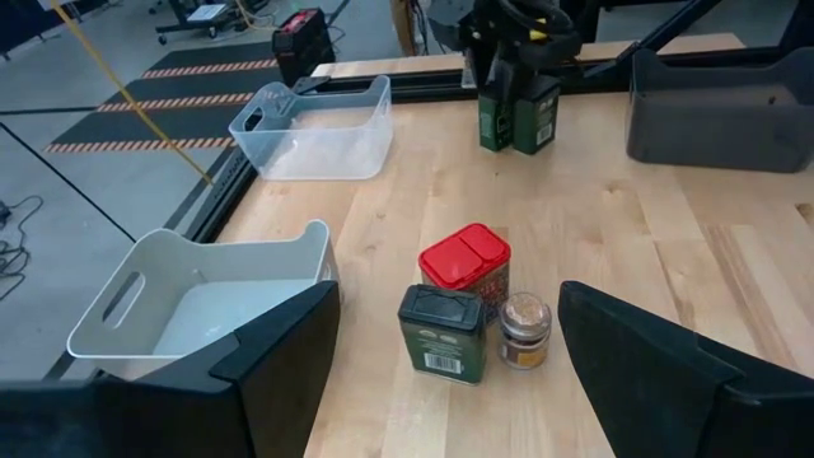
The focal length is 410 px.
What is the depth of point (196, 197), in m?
2.044
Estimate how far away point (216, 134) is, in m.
2.461
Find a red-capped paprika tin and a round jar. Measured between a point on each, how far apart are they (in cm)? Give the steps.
Red-capped paprika tin: at (464, 262), depth ≈ 31.5 cm
Round jar: at (524, 311), depth ≈ 30.3 cm
Difference across the image ≈ 5.5 cm
Depth difference = 31.5 - 30.3 = 1.2 cm
Total distance = √(difference across the image² + depth difference²) = √(5.5² + 1.2²) = 5.6 cm
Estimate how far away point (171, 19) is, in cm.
431.4
